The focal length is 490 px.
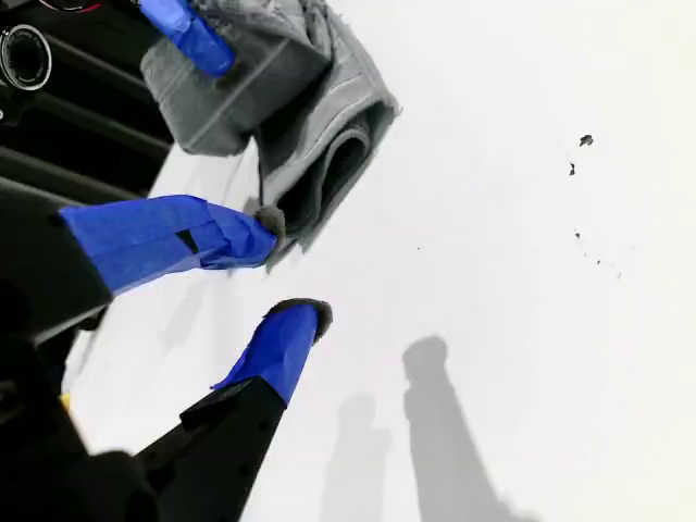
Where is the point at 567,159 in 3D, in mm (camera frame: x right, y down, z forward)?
(55, -26, 125)

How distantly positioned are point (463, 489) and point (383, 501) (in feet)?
0.104

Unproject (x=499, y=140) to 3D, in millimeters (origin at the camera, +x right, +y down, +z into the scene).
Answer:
(44, -36, 147)

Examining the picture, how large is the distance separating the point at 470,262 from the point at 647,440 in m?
0.064

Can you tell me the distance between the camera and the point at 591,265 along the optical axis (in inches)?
4.46

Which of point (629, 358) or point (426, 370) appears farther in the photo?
point (426, 370)

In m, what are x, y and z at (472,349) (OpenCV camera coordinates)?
(0.034, 0.025, 0.137)

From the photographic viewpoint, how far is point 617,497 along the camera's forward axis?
3.83 inches

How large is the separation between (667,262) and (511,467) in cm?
5.8

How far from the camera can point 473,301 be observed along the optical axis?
0.140 metres

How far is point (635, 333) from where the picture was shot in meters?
0.103

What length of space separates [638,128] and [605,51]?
2.6cm

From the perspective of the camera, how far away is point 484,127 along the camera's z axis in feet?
0.502

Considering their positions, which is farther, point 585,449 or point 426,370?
point 426,370

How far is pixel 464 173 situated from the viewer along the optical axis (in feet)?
0.508

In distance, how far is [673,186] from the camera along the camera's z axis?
0.333 feet

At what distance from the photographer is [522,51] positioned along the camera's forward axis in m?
0.147

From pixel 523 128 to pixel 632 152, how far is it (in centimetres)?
3.5

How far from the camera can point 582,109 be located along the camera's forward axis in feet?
0.409

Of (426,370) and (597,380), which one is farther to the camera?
(426,370)

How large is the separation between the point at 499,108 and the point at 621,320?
0.246ft
